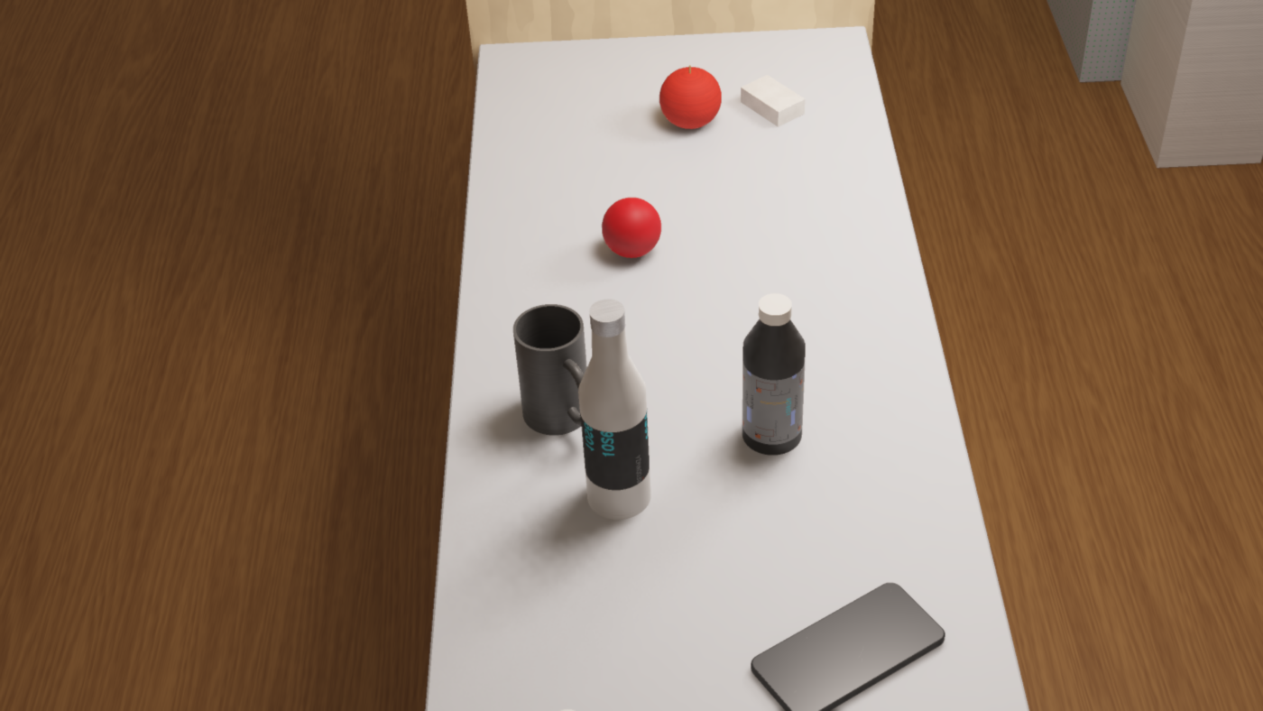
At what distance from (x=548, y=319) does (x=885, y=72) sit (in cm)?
197.2

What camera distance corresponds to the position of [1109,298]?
2.87 meters

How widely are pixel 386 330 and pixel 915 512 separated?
1.52 meters

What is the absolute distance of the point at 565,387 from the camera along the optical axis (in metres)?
1.59

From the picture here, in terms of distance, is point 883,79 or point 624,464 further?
point 883,79

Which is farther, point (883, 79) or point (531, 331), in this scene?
point (883, 79)

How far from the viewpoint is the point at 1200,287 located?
2883 mm

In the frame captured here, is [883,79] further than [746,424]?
Yes

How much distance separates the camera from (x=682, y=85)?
1.96 meters

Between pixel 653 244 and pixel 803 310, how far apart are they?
180mm

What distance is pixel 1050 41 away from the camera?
11.397 ft

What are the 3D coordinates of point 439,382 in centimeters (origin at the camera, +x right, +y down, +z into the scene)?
(-32.0, 4.4, 278.3)

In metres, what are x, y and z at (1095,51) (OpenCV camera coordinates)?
(0.920, -0.602, 3.306)

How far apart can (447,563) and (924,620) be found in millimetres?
428

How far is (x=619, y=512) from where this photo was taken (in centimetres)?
154.0

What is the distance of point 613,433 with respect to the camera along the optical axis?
4.824 feet

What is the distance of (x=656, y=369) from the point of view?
1.70m

